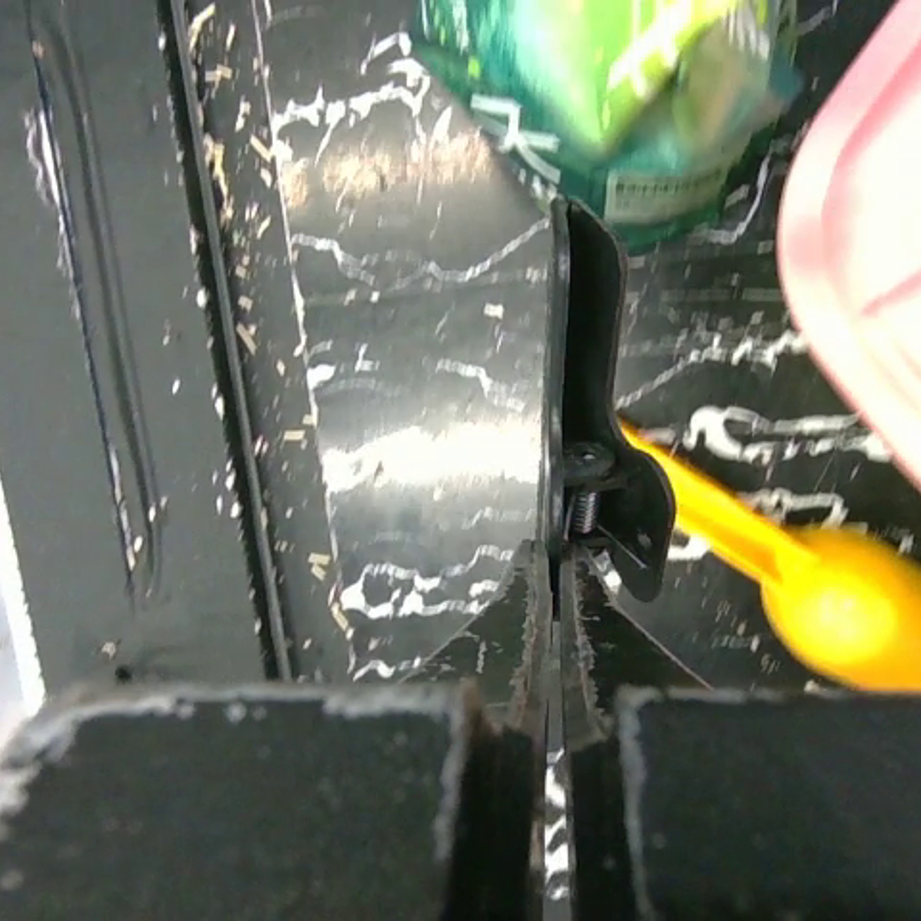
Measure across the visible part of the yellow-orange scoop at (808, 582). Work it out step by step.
Physical span ≈ 5.1 cm
Edge pixels: (782, 640), (833, 528)
Span in the image = √((833 − 782)² + (640 − 528)²) = 123 px
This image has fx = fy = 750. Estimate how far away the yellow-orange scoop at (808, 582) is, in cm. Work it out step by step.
Distance = focal length × physical span ÷ span in the image = 750 × 5.1 ÷ 123 = 31.1 cm
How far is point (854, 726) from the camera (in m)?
0.03
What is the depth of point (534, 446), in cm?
33.9
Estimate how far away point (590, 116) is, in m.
0.19
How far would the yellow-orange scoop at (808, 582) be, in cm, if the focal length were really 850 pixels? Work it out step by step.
Distance = focal length × physical span ÷ span in the image = 850 × 5.1 ÷ 123 = 35.2 cm
